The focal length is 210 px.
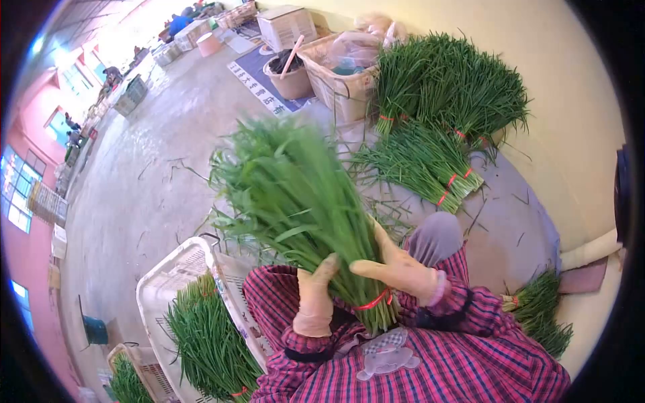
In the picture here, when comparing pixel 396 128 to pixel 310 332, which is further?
pixel 396 128

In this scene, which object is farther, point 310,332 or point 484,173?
point 484,173

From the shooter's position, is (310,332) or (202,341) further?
(202,341)

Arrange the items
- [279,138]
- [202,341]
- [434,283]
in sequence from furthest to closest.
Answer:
1. [202,341]
2. [279,138]
3. [434,283]

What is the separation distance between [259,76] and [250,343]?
1720 millimetres

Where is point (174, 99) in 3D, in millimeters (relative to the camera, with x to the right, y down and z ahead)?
(-1587, -1087, 1726)

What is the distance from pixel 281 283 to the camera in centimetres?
42.0

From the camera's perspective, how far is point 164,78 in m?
2.299

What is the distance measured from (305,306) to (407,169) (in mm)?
723

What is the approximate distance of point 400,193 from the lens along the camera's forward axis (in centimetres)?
85.7

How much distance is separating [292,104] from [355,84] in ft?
1.787

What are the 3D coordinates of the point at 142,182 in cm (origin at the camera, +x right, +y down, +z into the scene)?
(-147.6, -12.5, 129.5)

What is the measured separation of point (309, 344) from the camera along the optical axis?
263 mm

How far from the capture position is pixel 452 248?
1.118 feet

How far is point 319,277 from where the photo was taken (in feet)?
0.916

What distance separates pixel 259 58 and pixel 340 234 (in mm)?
1965

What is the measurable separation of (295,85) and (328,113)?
27.7cm

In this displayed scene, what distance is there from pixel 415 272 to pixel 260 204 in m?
0.241

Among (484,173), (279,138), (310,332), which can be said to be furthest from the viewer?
(484,173)

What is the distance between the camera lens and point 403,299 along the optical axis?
15.25 inches

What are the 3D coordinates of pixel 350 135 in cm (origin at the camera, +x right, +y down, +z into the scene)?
(17.4, -31.3, 101.3)

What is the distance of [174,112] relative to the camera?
1622 mm

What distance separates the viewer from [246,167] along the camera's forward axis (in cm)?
28.4
